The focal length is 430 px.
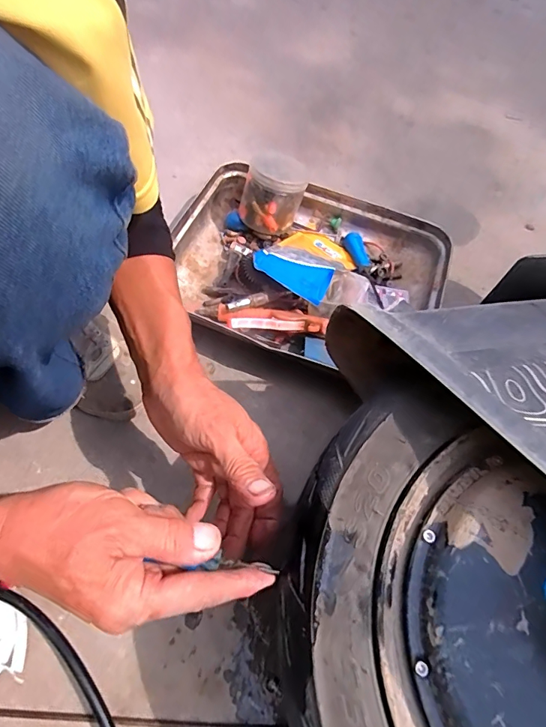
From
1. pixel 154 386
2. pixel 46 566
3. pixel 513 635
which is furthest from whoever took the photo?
pixel 154 386

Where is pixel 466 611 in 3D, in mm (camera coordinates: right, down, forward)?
(105, 136, 258)

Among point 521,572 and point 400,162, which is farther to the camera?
point 400,162

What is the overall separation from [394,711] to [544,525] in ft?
0.434

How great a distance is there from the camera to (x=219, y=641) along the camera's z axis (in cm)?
41.9

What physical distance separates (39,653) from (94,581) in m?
0.250

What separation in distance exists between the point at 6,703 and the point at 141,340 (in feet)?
1.109

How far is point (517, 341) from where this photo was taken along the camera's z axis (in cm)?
28.4

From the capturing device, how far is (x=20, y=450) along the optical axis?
46.8cm

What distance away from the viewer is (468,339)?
287mm

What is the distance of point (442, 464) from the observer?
29.4cm

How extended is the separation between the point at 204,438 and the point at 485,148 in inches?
31.31

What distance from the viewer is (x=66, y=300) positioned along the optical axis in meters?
0.162

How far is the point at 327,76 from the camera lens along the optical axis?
84.0cm

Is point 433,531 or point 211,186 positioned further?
point 211,186

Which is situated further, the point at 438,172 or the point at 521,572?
the point at 438,172

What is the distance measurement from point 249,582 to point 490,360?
20.1cm

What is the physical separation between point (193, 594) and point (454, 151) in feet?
2.725

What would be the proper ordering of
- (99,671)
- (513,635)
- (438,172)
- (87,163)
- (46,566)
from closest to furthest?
(87,163), (46,566), (513,635), (99,671), (438,172)

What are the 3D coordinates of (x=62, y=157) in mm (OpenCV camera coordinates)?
(-72, -71, 135)

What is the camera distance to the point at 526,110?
2.832ft

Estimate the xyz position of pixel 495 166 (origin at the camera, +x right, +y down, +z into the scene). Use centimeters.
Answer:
(39.8, -35.9, 78.1)

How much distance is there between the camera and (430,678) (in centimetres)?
26.0
